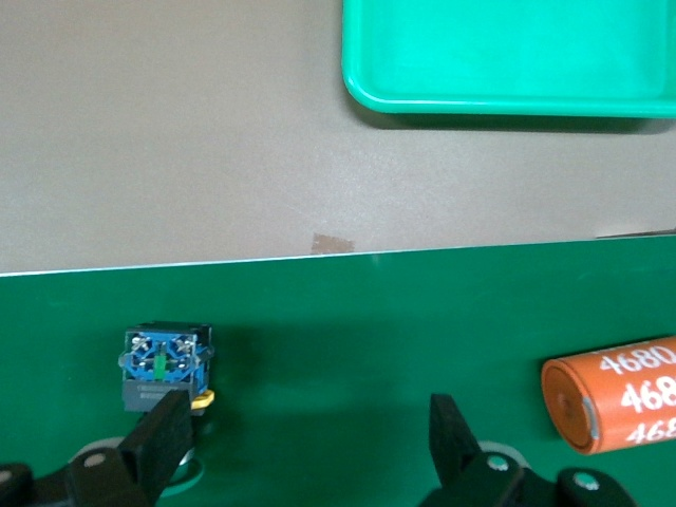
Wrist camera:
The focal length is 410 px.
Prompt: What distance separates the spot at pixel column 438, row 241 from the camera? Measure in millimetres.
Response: 288 mm

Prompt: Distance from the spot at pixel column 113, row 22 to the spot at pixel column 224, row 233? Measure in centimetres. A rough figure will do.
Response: 17 cm

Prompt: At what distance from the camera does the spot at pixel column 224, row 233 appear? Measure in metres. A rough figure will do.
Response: 0.29 m

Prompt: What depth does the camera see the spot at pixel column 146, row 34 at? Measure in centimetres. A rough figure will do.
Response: 29 cm

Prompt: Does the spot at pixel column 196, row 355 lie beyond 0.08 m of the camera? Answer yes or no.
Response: Yes

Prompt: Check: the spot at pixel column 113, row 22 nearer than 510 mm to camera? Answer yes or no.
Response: Yes

